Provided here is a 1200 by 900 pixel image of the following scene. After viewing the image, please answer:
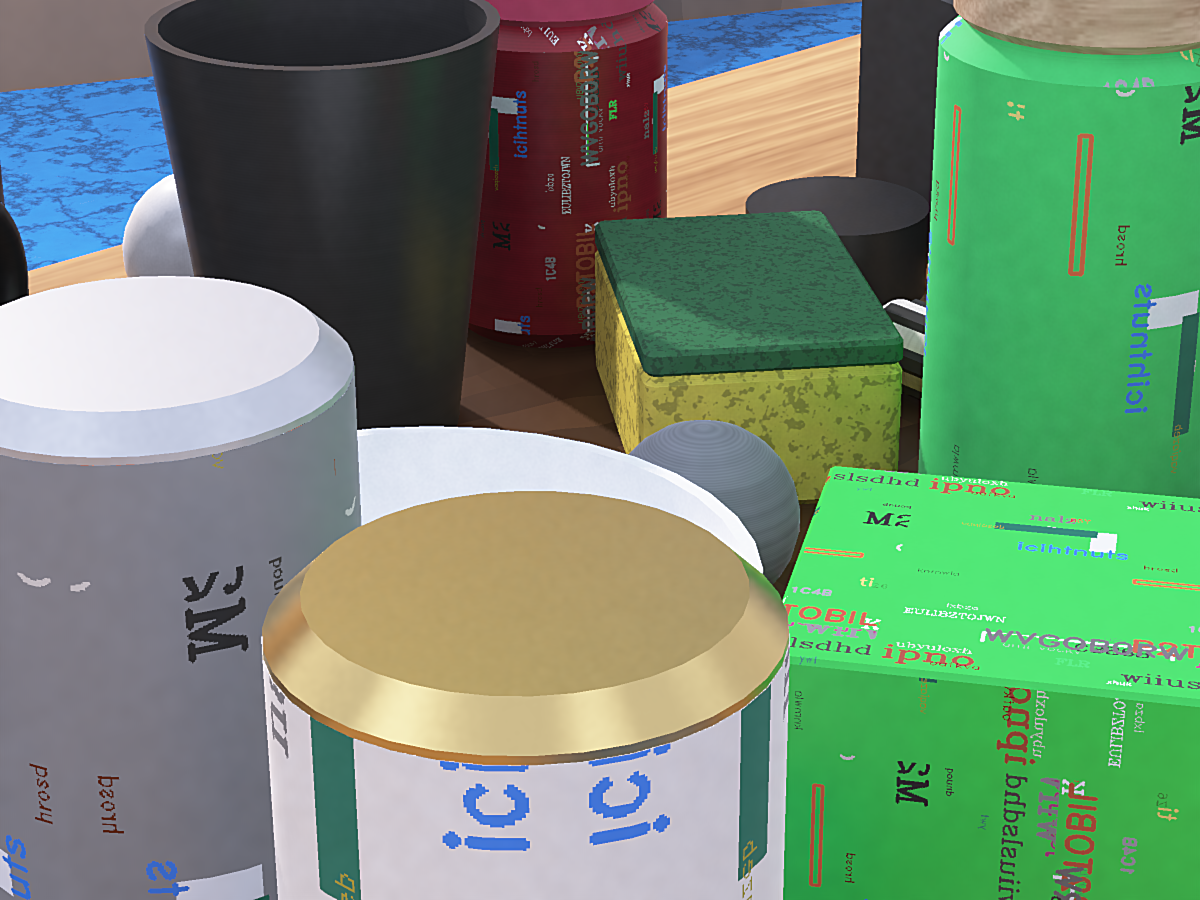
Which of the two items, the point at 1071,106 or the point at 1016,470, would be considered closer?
the point at 1071,106

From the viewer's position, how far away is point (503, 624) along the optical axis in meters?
0.258

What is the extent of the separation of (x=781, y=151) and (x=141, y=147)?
294.4 centimetres

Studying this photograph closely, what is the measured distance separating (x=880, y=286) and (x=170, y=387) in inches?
15.99

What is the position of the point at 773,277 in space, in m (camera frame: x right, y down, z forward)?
(0.040, -0.040, 0.616)

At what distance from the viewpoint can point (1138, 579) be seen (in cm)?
38.8

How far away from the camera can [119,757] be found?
0.320 m

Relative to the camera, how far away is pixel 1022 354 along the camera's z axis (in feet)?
1.729

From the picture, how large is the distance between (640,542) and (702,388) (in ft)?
1.003

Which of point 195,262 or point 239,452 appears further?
point 195,262

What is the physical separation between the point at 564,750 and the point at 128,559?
3.36 inches

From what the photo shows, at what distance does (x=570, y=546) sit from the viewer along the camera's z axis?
0.273 meters

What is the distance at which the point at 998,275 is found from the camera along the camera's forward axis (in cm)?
52.4

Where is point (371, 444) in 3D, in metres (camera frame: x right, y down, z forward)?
(-0.045, -0.001, 0.526)

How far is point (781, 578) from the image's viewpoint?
1.843 ft

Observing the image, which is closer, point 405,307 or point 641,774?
point 641,774

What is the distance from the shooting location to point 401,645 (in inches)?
10.00
